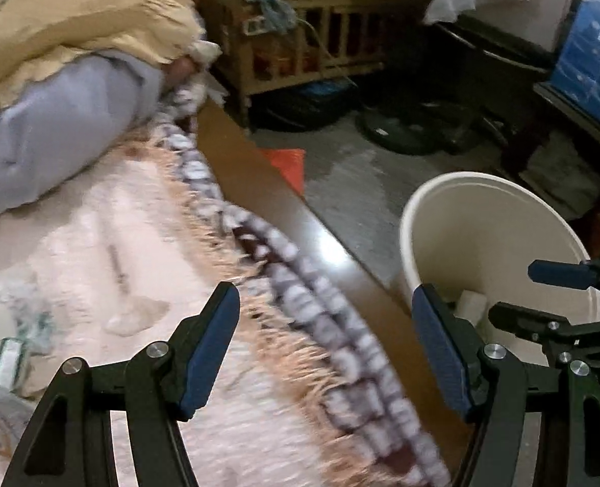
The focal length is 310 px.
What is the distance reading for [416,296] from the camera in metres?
0.11

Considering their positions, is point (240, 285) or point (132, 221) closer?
point (240, 285)

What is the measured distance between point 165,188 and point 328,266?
0.18 meters

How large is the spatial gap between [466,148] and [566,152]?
1.529 ft

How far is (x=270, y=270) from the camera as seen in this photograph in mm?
247

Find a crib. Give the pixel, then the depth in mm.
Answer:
(309, 18), 820 mm

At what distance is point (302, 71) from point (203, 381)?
1.09m

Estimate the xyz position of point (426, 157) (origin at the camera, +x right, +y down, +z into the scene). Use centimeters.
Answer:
(47.1, -31.5, 107.4)

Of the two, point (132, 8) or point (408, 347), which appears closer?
point (408, 347)

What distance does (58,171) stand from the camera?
28.9 cm

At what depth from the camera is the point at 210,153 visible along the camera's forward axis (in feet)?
1.19

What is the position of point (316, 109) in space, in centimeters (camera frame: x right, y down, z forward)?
(5.6, -48.5, 107.3)

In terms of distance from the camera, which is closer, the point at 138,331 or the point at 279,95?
the point at 138,331

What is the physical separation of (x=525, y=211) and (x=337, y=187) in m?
0.68

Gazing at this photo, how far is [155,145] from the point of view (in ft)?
1.10

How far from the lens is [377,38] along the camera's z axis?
0.98 m

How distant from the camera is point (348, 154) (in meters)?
1.08

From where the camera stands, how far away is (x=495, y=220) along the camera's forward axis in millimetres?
371
